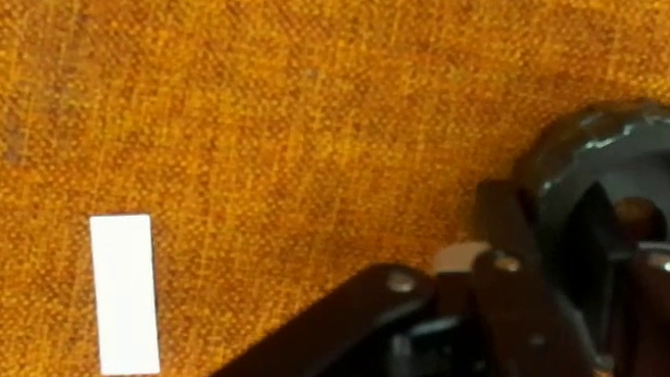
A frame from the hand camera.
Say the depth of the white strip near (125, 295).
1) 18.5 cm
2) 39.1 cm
1) 18.5 cm
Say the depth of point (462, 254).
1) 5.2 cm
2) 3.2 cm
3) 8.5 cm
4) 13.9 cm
4) 13.9 cm
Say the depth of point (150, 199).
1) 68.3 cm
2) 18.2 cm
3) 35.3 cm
2) 18.2 cm
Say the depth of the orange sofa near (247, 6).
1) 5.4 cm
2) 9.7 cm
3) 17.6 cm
3) 17.6 cm
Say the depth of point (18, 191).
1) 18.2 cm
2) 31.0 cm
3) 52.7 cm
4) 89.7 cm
1) 18.2 cm
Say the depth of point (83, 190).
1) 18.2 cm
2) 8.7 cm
1) 18.2 cm
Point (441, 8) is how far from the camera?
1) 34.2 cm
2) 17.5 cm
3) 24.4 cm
2) 17.5 cm
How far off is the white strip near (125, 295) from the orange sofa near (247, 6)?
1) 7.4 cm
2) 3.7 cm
1) 7.4 cm
